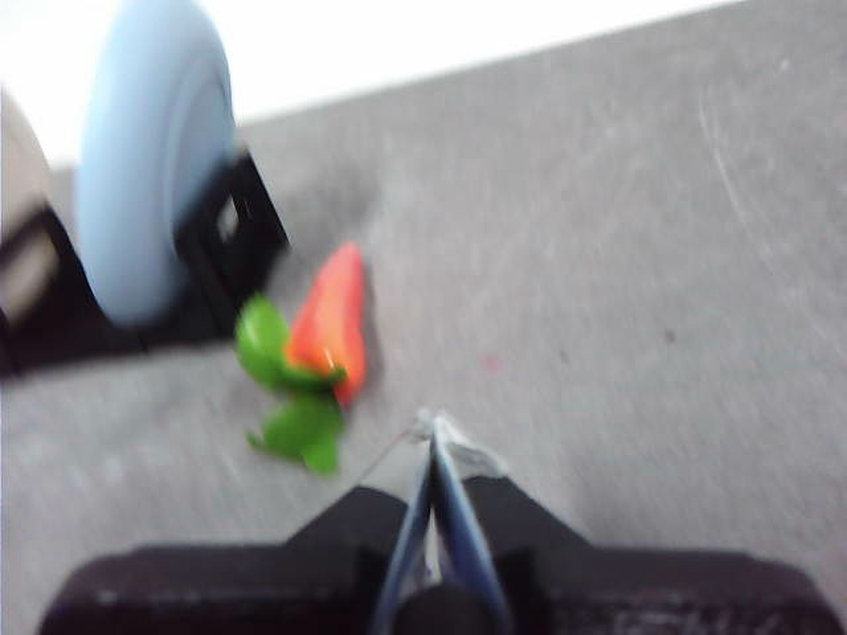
Q1. Work out whether, in its camera frame, the gripper shifts up or down to point straight at the blue plate at pixel [148, 180].
A1. Up.

Q2. What lateral correction lines the TCP up with the carrot at pixel [332, 324]? Report lengths in mm.
A2. Left: 54 millimetres.

Q3. What's the z-distance of the blue plate at pixel [148, 180] from the camera? Report lengths in mm.
A3. 295 millimetres.

Q4. Do we move right or left to line up with the blue plate at pixel [148, 180]?
A4. Left.

Q5. fingertips to the carrot at pixel [332, 324], forward component along the tool axis only? Report lengths in mm.
A5. 181 millimetres.

